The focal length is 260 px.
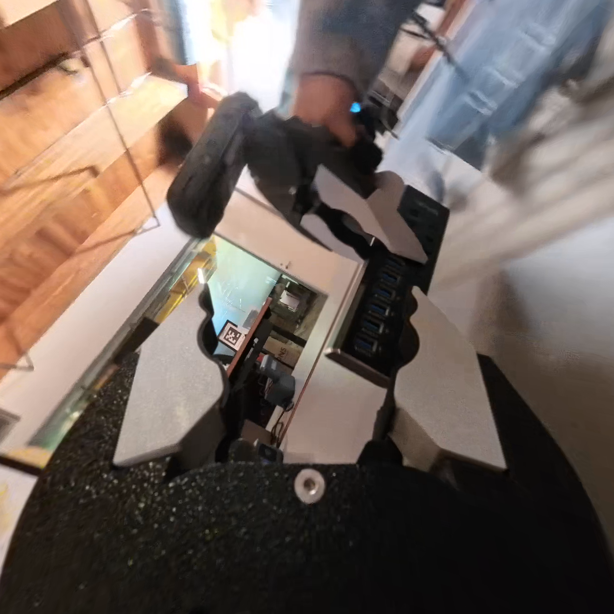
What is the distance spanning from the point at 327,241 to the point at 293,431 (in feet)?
1.10

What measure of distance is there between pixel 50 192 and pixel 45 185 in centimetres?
8.8

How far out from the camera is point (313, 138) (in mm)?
165

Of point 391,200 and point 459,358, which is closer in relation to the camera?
point 459,358

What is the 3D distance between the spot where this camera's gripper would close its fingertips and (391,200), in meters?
0.10

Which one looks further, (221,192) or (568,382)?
(221,192)

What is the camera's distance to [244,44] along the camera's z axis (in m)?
3.88

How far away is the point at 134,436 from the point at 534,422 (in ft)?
0.33

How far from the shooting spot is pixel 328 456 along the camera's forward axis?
284 millimetres

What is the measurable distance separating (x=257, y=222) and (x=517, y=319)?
470.9 centimetres

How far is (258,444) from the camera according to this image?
400 mm

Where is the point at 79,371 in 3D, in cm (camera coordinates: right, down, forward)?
(-280.9, 79.6, 318.0)

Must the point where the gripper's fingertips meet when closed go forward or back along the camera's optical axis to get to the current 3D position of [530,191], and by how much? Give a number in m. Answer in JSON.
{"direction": "forward", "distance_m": 0.056}

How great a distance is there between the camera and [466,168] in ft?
1.04

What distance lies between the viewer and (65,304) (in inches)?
128.22

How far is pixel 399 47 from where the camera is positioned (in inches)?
57.87

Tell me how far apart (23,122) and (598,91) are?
3.65 m

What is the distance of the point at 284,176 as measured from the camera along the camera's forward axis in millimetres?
197

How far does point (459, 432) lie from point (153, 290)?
14.109 feet

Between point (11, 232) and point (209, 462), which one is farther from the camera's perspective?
point (11, 232)

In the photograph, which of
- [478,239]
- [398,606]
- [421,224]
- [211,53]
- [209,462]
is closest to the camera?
[398,606]

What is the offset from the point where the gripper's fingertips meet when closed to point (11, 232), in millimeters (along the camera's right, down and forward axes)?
(-2589, -641, 2103)

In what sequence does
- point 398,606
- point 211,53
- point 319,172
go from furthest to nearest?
point 211,53 → point 319,172 → point 398,606

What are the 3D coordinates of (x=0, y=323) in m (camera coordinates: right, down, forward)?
(-3.554, 0.187, 2.990)

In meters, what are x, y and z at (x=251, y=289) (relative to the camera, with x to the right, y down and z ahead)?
(-0.900, -0.284, 4.204)

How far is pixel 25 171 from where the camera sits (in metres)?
2.40

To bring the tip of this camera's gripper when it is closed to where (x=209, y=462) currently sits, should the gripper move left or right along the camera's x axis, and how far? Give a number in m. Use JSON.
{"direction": "left", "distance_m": 0.027}
